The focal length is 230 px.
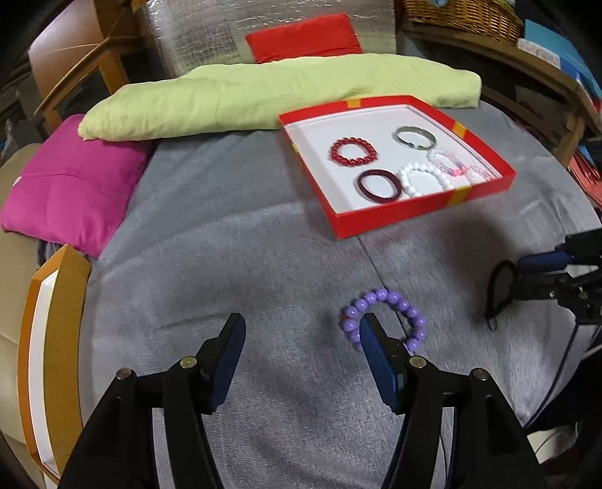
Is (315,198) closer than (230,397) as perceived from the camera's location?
No

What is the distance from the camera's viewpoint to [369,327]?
0.334 feet

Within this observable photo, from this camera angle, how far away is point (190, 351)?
165mm

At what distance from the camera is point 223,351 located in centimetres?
8.4

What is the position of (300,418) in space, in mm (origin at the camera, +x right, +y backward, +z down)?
(0, -131, 109)

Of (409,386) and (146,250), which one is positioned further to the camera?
(146,250)

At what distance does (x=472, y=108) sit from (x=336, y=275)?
610 mm

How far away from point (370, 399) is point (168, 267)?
22.5cm

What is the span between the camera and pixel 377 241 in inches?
7.77

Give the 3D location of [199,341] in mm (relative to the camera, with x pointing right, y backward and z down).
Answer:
(-83, -169, 69)

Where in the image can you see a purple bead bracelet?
(383, 317)

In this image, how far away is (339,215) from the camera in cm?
17.9

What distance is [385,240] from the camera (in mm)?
196

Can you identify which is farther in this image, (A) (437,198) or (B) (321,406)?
(A) (437,198)

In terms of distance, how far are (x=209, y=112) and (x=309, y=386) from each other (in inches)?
15.47

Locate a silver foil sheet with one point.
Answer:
[203, 34]

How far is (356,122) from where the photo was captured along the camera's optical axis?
32.3 centimetres

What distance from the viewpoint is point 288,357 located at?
0.154 metres

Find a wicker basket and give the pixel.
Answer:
[463, 15]
